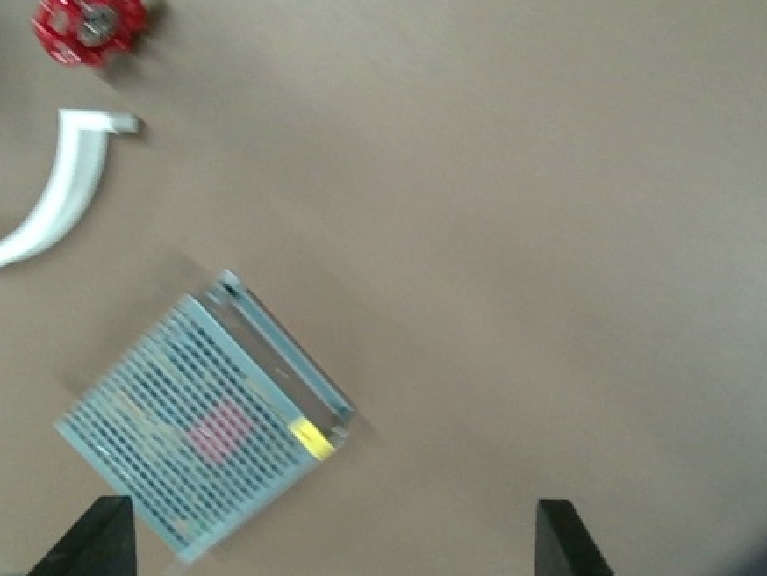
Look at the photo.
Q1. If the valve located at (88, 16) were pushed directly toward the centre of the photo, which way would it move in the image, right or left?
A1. right

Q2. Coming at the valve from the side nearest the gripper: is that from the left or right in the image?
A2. right

